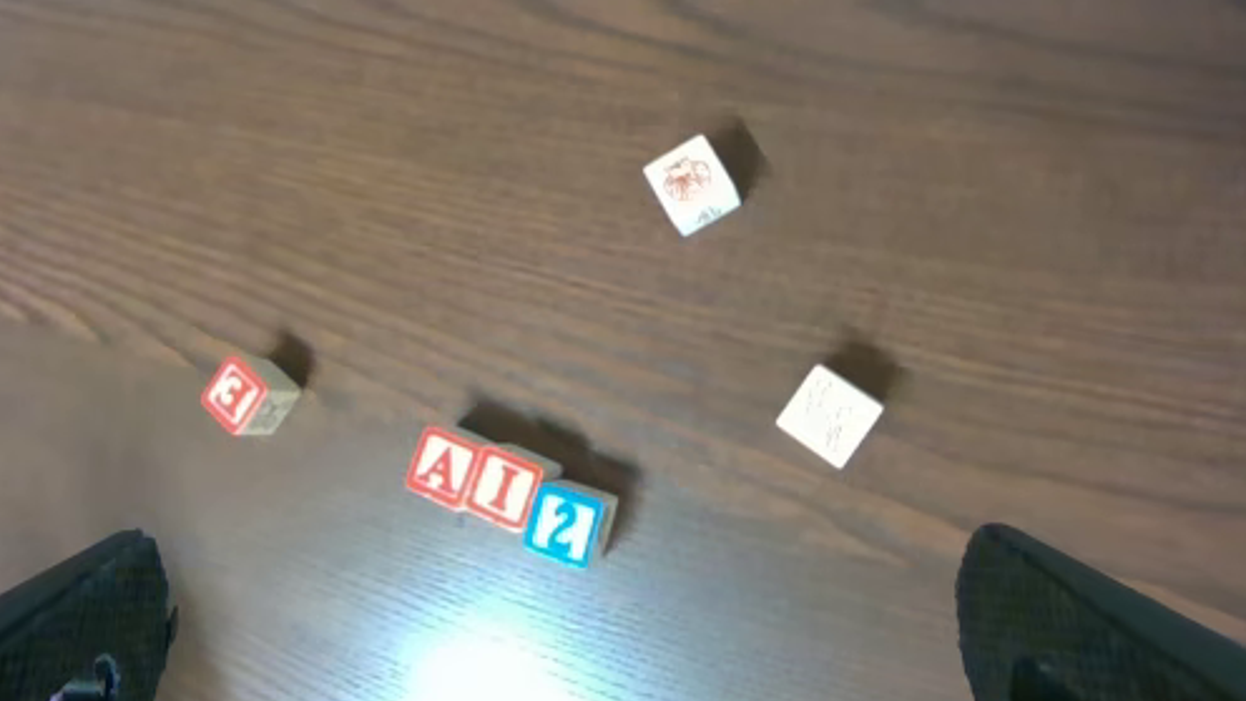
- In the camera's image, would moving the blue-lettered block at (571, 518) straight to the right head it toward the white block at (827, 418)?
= yes
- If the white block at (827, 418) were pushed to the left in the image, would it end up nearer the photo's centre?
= yes
